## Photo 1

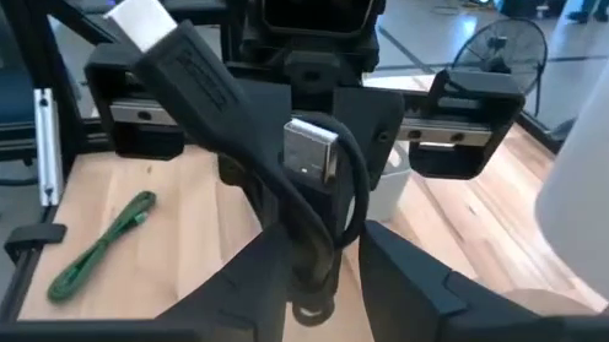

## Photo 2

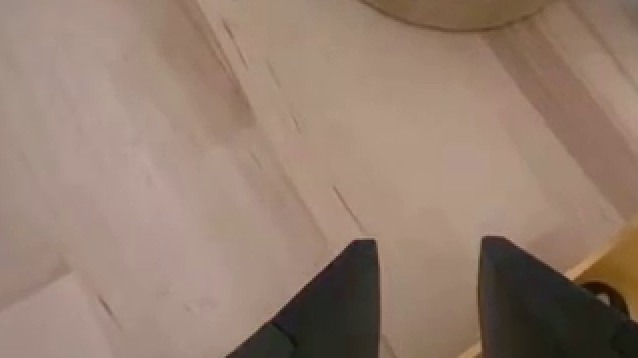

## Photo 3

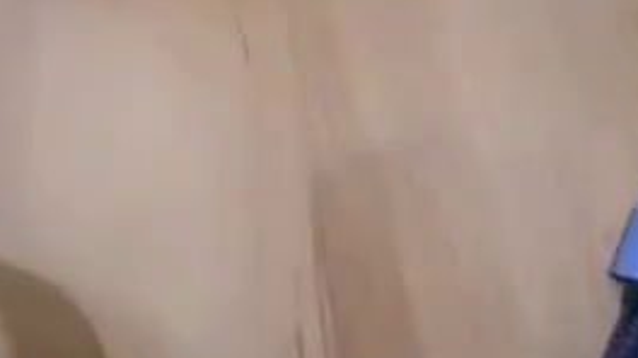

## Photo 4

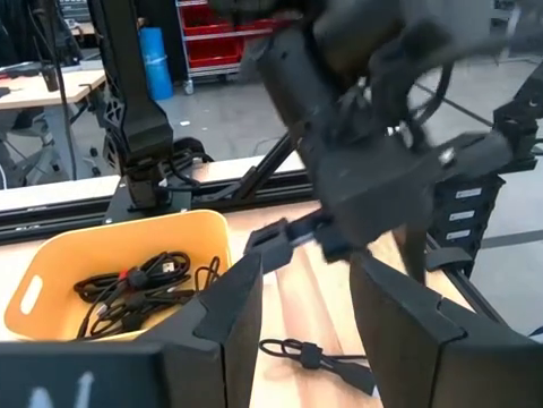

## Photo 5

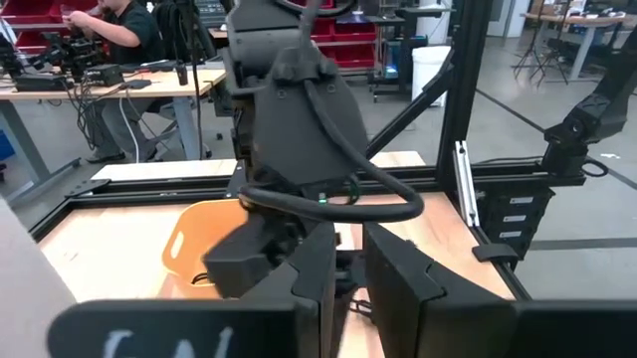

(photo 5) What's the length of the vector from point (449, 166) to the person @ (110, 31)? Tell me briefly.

The Euclidean distance from point (449, 166) to the person @ (110, 31) measures 2074 millimeters.

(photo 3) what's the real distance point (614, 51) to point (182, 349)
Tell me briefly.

A string stretched from point (614, 51) to point (182, 349) would measure 138 millimeters.

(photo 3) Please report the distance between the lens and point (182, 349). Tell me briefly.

The range from the camera to point (182, 349) is 216 millimeters.

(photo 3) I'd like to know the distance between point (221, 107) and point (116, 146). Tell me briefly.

A straight line from point (221, 107) to point (116, 146) would be 37 millimeters long.

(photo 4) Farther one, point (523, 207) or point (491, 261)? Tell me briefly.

As for point (523, 207) and point (491, 261), the farther away is point (523, 207).

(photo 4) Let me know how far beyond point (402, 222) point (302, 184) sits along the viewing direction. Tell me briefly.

From the viewpoint, point (302, 184) is farther than point (402, 222) by approximately 409 millimeters.

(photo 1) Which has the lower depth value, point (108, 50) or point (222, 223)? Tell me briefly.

Between point (108, 50) and point (222, 223), the one that comes first in depth is point (108, 50).

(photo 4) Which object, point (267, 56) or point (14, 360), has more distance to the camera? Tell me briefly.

Between point (14, 360) and point (267, 56), the one that lies farther from the camera is point (267, 56).

